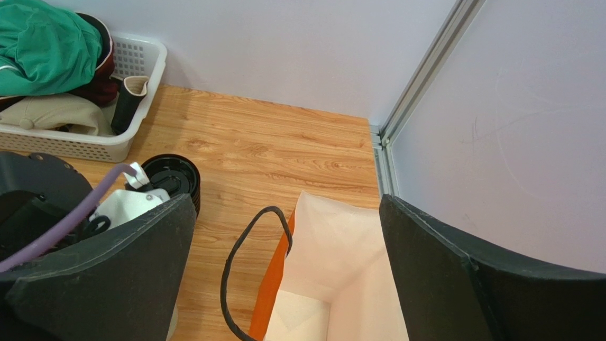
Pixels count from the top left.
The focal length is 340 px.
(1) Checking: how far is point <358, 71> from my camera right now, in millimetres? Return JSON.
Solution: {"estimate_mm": 695}
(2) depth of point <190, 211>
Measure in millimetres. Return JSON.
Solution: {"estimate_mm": 143}
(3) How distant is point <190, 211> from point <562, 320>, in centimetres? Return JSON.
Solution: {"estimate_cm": 12.4}
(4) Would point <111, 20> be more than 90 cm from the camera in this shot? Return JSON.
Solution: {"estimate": false}
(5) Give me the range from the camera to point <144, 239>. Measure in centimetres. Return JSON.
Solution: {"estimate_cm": 9.8}
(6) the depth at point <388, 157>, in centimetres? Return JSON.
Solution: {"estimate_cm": 78.2}
